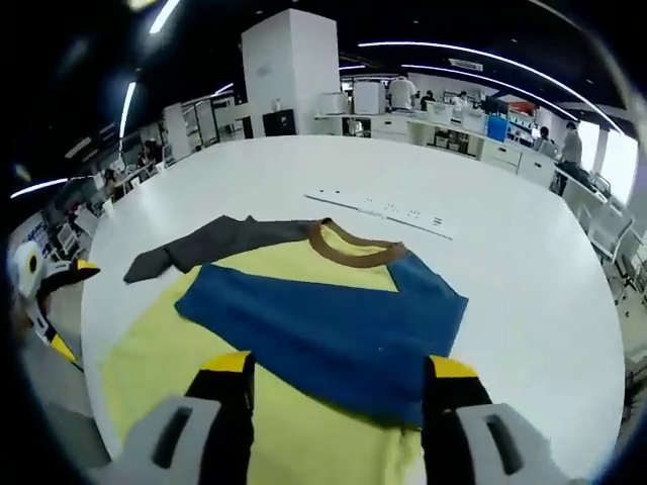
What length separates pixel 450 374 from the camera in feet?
0.26

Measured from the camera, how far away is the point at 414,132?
196.7cm

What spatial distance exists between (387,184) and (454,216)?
0.17 meters

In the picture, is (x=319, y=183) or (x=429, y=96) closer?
(x=319, y=183)

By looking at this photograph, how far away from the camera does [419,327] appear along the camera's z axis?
0.597 feet

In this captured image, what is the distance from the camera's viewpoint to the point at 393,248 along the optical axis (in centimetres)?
26.3

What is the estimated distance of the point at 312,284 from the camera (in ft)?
0.77

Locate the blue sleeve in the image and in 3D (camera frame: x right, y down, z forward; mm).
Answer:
(324, 328), at (-10, 65, 190)

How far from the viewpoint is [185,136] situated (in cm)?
402.0

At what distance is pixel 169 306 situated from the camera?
215mm

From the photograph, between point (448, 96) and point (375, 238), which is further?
point (448, 96)

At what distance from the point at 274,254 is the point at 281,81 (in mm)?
2858

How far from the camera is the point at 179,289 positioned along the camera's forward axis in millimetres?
233

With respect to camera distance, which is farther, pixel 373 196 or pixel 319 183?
pixel 319 183

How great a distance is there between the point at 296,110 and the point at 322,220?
2609 mm

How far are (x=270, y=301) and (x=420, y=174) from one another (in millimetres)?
469

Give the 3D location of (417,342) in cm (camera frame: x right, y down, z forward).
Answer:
(7.3, 7.4, 17.0)

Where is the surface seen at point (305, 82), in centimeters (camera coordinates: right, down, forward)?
(-37.5, -225.2, 201.1)
